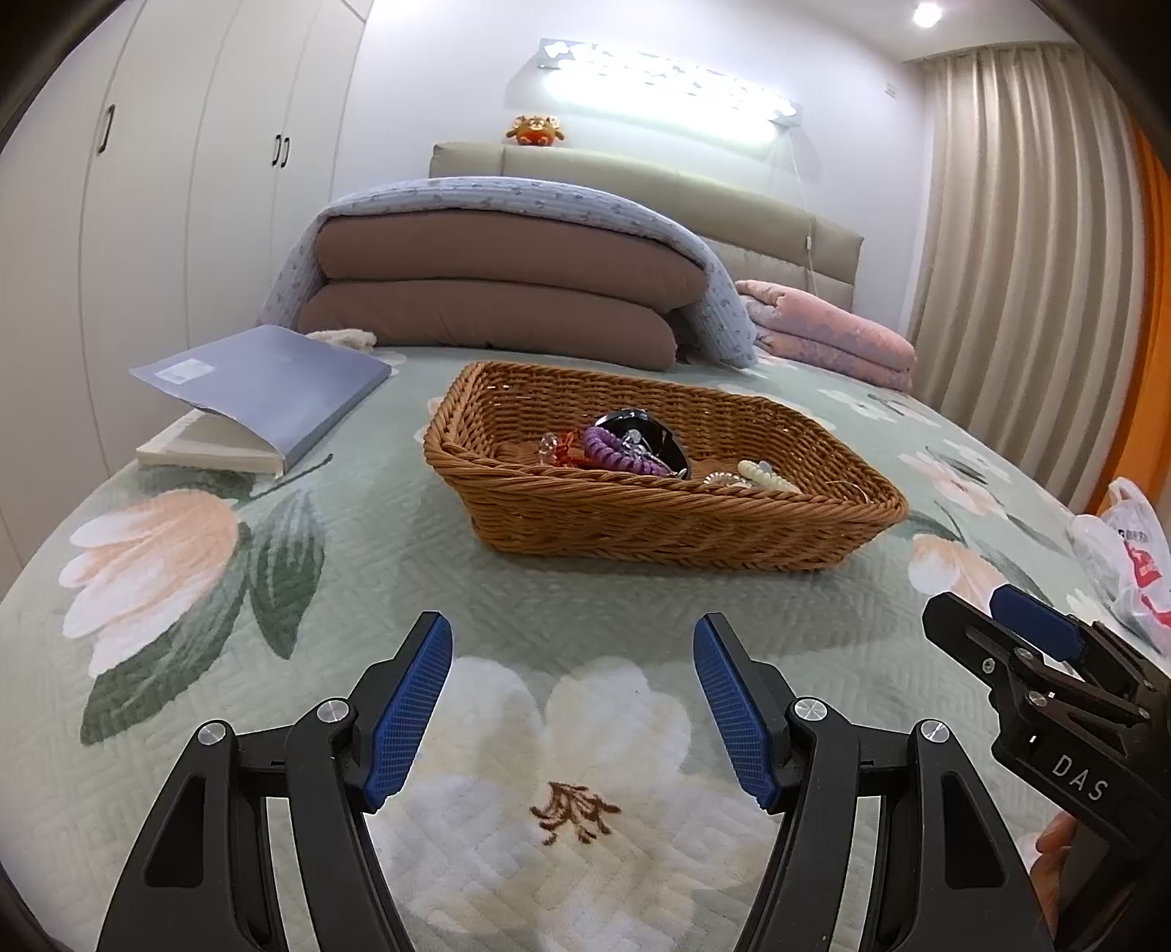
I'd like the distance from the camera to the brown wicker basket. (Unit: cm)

29.4cm.

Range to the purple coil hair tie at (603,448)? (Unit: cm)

22.9cm.

